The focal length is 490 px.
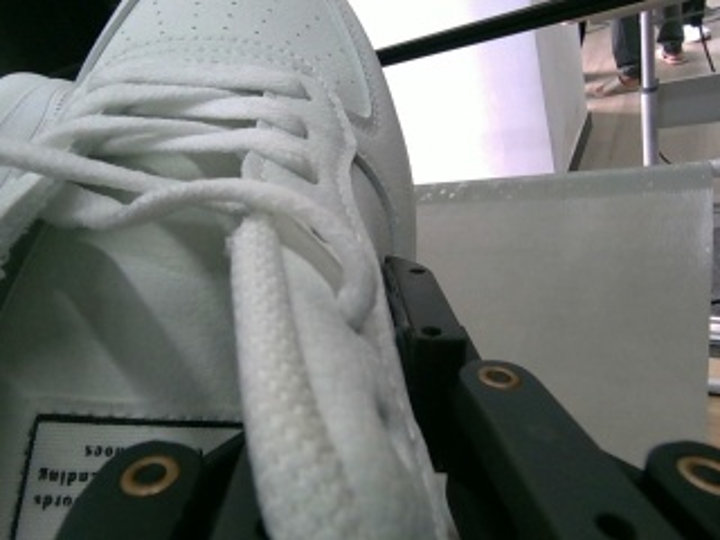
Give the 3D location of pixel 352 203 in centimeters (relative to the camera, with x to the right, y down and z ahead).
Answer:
(-0.2, -1.2, 9.0)

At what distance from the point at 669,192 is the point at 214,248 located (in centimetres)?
29.9

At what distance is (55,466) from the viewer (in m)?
0.086

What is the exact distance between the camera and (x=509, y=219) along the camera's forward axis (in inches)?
13.21

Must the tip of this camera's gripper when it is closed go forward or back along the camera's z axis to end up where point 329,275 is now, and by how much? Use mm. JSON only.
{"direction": "back", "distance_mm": 36}

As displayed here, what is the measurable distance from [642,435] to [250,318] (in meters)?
0.176

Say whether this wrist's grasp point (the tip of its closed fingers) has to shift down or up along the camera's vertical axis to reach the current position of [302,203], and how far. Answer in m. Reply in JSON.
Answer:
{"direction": "up", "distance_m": 0.017}

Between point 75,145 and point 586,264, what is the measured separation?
256 mm

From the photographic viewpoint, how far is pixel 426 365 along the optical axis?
0.078 m

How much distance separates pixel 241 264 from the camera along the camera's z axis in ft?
0.236

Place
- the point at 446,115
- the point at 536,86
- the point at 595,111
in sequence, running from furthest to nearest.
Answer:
the point at 595,111, the point at 446,115, the point at 536,86

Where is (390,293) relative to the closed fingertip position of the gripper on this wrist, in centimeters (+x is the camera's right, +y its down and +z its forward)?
(0.3, -0.2, -1.7)

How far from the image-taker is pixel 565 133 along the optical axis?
6.160ft

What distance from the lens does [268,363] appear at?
60 mm

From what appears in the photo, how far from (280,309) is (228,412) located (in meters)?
0.036

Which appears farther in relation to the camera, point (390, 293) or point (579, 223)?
point (579, 223)

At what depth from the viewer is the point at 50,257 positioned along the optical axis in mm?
95

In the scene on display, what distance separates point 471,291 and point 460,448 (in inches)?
8.99

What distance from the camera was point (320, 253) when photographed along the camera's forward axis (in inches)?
3.10

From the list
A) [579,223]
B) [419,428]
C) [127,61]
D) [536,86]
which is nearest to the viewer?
[419,428]

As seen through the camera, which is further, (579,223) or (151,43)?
(579,223)

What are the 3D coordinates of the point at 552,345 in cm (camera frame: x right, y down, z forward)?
(9.1, 3.6, 23.8)

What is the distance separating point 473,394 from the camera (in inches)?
2.68

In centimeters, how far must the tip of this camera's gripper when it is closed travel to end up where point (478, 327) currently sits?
17.0

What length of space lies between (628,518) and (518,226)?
0.292 m

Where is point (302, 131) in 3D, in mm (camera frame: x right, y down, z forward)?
(-12, -28, 97)

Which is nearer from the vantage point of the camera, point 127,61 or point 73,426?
point 73,426
